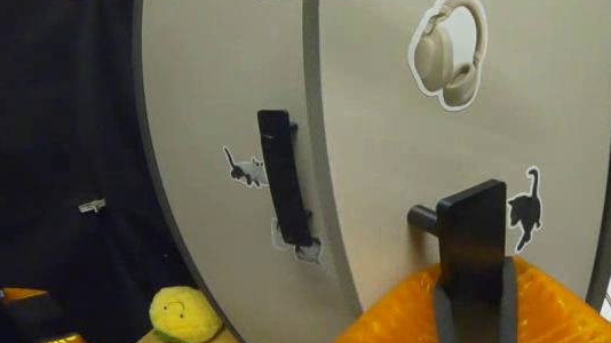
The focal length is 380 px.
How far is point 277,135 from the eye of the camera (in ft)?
0.896

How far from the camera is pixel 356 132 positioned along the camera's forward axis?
0.139m

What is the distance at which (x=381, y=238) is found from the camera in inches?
6.05

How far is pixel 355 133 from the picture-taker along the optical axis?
5.50 inches

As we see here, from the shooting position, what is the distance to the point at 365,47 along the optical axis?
13.0cm

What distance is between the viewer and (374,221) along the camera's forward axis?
0.496 feet

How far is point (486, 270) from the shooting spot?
0.397 feet
